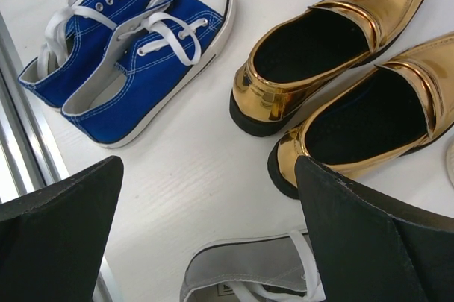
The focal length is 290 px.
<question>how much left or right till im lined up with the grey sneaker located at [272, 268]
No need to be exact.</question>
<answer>0.05 meters right.</answer>
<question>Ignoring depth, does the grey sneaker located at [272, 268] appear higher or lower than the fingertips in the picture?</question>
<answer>Lower.</answer>
